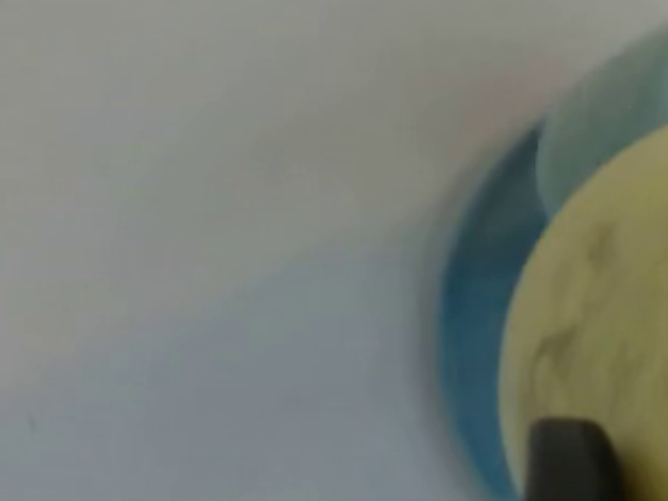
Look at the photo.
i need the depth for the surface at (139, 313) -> Close to 0.452 m.
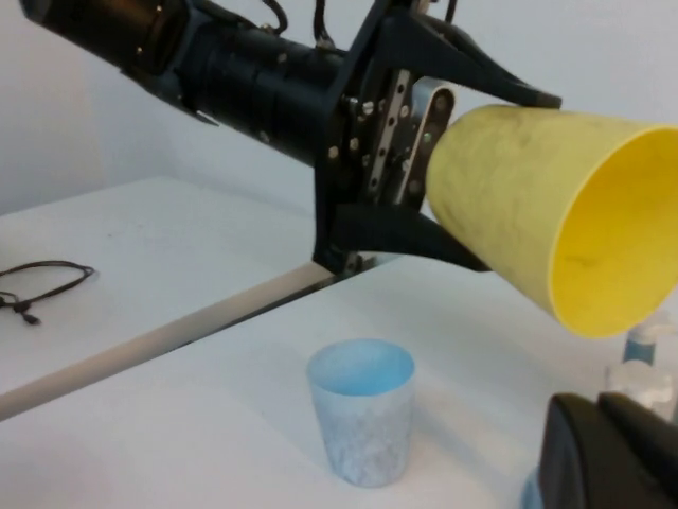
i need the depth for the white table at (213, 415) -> Close to 0.550 m.
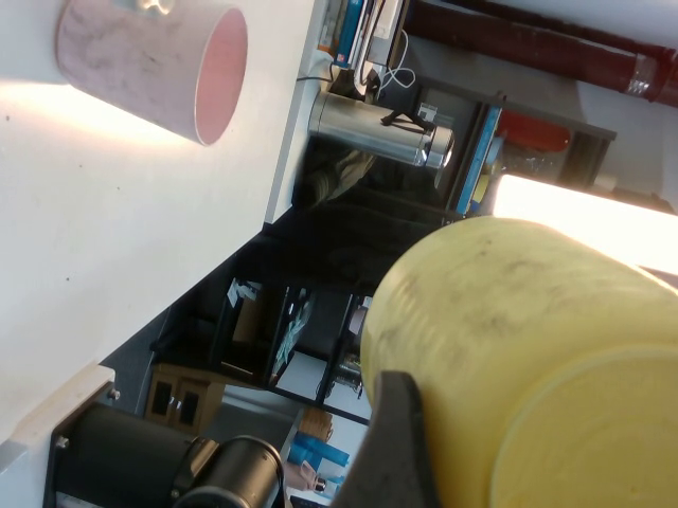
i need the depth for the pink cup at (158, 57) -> Close to 0.316 m.
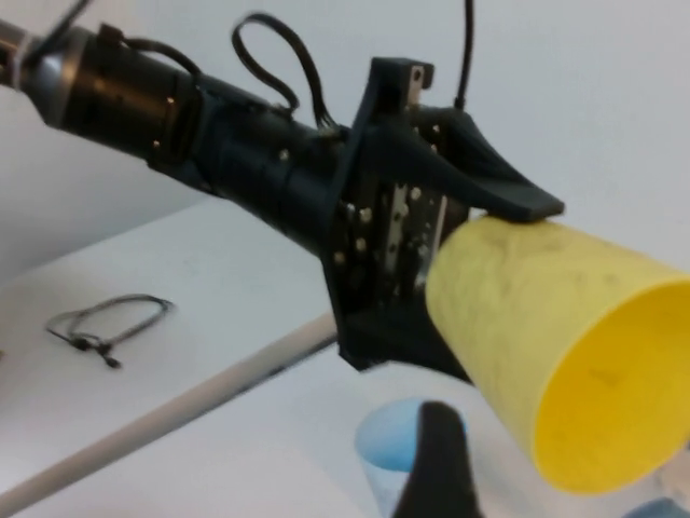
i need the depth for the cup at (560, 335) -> Close to 0.176 m.
